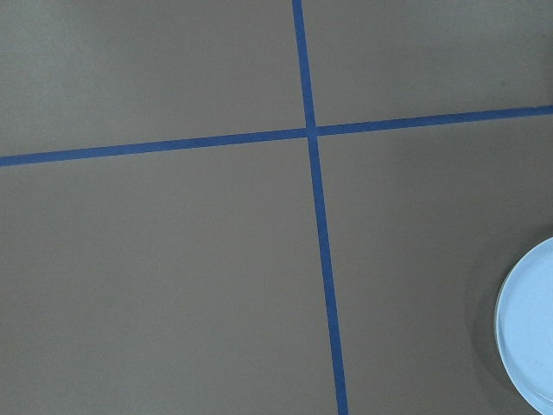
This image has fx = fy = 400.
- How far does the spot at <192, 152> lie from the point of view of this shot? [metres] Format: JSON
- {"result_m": 0.415}
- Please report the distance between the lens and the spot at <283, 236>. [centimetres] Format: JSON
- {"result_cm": 40.6}
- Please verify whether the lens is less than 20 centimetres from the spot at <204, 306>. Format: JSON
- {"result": false}
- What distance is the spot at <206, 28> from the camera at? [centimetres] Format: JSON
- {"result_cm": 42.9}
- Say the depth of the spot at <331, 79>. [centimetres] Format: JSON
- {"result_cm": 42.4}
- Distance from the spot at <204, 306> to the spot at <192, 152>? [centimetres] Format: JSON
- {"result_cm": 15.7}
